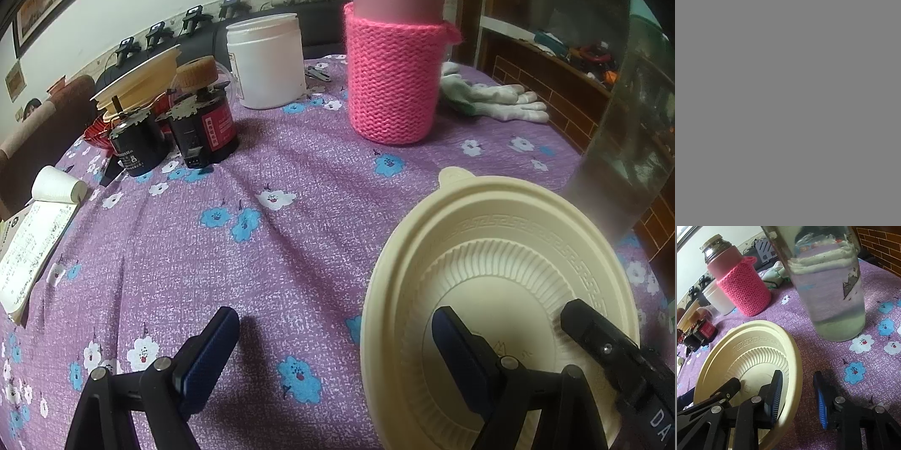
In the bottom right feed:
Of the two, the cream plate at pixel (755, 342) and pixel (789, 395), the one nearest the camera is pixel (789, 395).
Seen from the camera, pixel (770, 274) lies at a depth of 30.2 cm.
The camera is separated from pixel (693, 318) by 26.9 cm.
